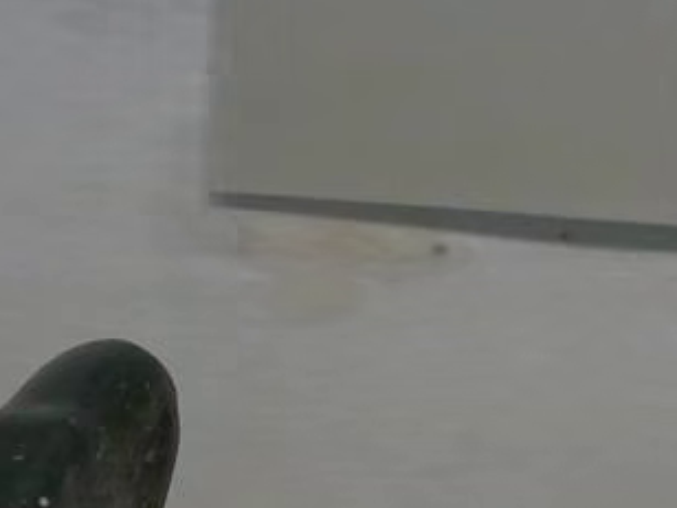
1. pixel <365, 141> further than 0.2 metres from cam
Yep
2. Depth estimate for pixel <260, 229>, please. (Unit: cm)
32.3 centimetres
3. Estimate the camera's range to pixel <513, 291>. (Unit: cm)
33.4 centimetres
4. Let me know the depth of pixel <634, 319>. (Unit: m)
0.340 metres
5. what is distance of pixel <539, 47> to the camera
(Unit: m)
0.301 metres
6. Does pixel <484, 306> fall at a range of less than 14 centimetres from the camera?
Nope
